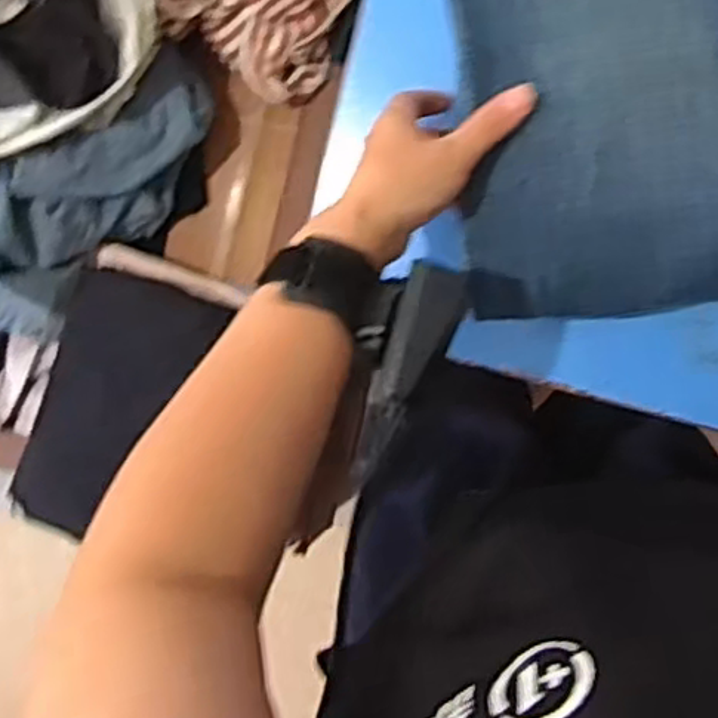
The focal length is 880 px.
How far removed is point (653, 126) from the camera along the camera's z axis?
17.88 inches

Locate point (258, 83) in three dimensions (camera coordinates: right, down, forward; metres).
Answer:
(-0.096, -0.272, 0.867)

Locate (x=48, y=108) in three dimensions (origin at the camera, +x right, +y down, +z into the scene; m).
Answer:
(-0.270, -0.225, 0.818)

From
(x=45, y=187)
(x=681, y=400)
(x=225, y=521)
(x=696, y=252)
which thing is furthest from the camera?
(x=45, y=187)

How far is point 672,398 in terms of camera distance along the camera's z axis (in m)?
0.537

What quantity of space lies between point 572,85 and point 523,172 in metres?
0.055

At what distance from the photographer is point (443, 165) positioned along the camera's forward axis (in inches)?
17.63

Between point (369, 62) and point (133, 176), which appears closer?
point (369, 62)

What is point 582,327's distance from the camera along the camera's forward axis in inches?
21.64

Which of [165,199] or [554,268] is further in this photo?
[165,199]

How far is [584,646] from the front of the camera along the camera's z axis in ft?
0.745

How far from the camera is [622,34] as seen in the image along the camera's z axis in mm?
453

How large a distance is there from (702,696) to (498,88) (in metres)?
0.345

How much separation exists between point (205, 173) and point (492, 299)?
0.554 meters

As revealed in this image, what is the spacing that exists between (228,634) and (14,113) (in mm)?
619

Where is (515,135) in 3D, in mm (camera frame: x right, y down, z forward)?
(86, -123, 468)

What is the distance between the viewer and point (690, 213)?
0.458m

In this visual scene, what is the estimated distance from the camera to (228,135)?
37.71 inches

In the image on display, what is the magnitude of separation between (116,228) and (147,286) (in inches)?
2.56

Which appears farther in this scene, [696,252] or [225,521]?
[696,252]

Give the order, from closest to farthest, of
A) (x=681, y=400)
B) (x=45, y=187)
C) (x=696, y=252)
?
(x=696, y=252), (x=681, y=400), (x=45, y=187)

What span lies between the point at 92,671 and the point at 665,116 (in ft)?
1.204

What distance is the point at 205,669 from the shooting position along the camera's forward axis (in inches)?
12.94
